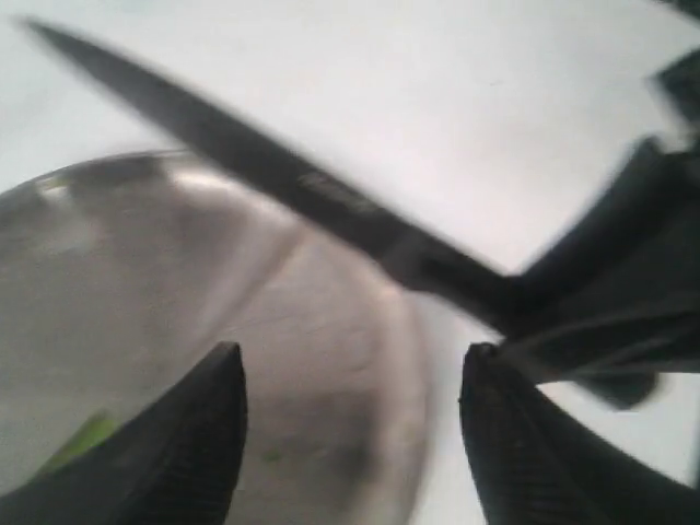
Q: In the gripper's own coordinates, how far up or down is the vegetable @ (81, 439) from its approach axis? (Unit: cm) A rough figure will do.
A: Down 9 cm.
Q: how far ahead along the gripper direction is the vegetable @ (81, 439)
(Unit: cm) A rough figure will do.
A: Approximately 9 cm.
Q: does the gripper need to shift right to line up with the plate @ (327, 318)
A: No.
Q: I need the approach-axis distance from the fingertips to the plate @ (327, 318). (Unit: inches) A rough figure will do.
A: Approximately 6 in.
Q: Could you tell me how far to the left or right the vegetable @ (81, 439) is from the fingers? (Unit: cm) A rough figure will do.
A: Left 12 cm.
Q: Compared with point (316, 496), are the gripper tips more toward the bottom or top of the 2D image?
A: Top.
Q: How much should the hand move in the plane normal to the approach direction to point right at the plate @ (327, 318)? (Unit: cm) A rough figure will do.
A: Left 1 cm and down 7 cm.
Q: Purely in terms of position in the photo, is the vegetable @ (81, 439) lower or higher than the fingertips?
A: Lower.
